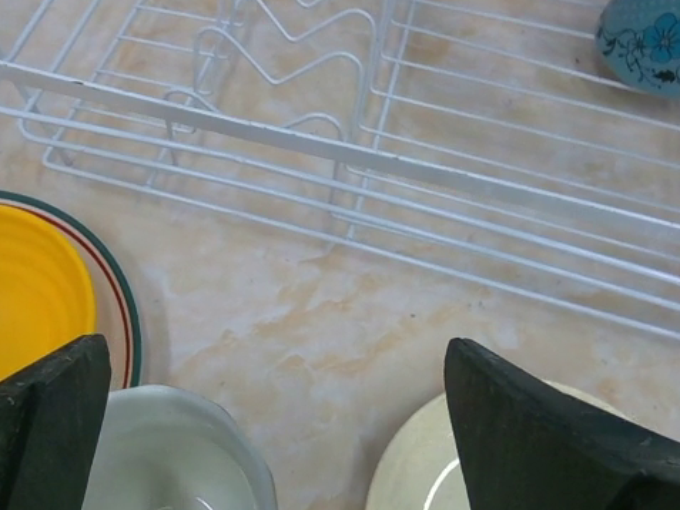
Taking depth into account, the spot at [576, 319] and the spot at [331, 275] are 131 mm apart.
From the viewpoint of this photo, the spot at [576, 207] is 237 mm away.
The range from the camera to the spot at [3, 413] is 89 mm.
Along the camera's viewing axis, the spot at [496, 183] is 236 mm out.
Looking at the spot at [576, 319] and the spot at [489, 470], the one further back is the spot at [576, 319].
Going straight from the spot at [405, 144] to the spot at [3, 413] covers 322 mm.
The spot at [331, 275] has a depth from the camera of 334 mm.
Straight-line distance, the spot at [489, 470] to the spot at [576, 207]: 143 mm.
